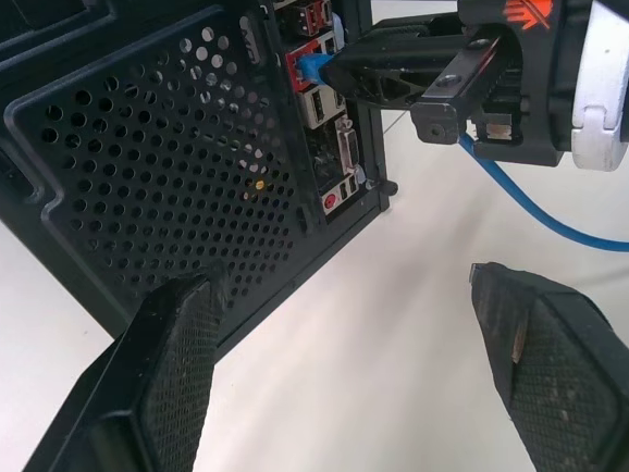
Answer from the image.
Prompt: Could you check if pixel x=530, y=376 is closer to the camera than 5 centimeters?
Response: No

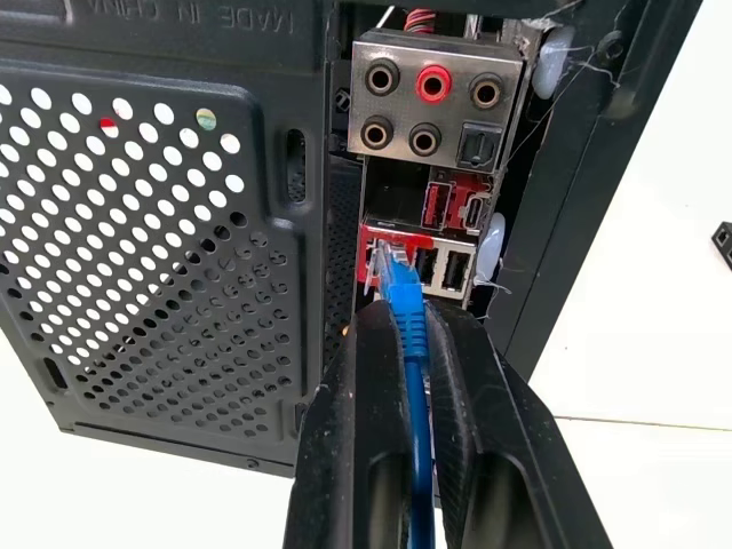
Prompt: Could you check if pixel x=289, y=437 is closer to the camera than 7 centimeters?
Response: No

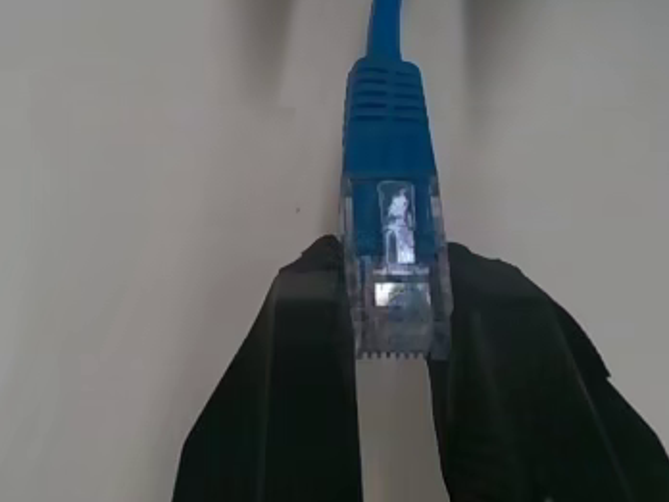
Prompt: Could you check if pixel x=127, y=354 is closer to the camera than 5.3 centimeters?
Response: No

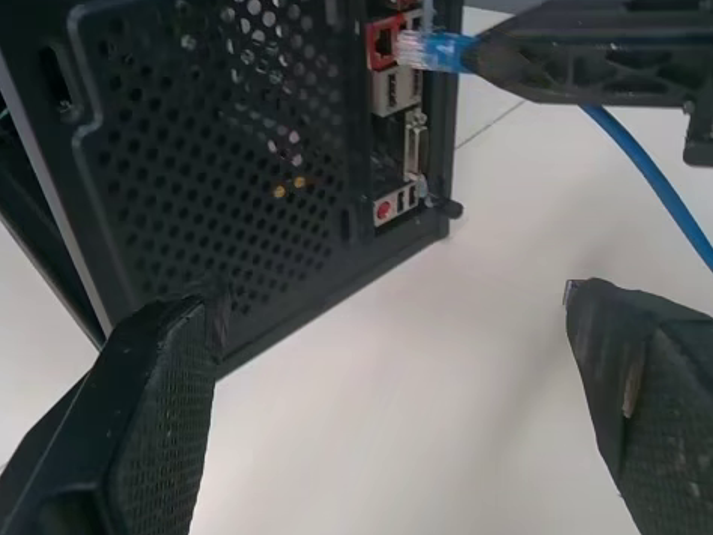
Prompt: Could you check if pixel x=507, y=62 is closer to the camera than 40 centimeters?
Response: Yes

